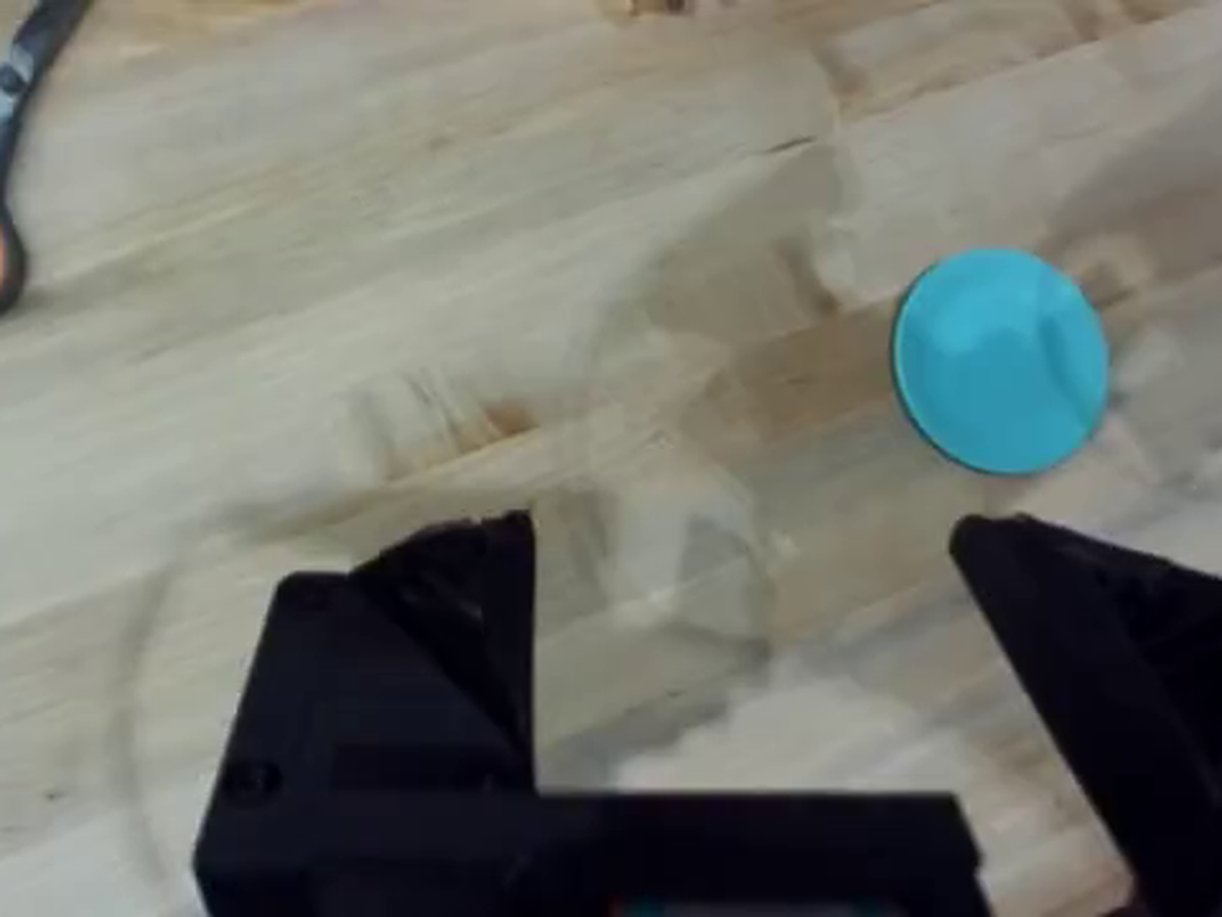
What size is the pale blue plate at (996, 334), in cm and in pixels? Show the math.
True size ≈ 11.3 cm
Edge pixels: (1001, 250), (1001, 472)
Size in the image = 472 - 250 = 222 px
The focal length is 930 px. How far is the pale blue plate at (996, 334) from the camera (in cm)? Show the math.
Depth = focal length · true size / size in the image = 930 · 11.3 / 222 = 47.3 cm
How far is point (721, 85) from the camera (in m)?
0.47
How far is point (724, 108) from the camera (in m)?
0.47
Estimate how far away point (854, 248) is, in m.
0.47
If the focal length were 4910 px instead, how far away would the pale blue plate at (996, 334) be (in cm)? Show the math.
Depth = focal length · true size / size in the image = 4910 · 11.3 / 222 = 249.9 cm
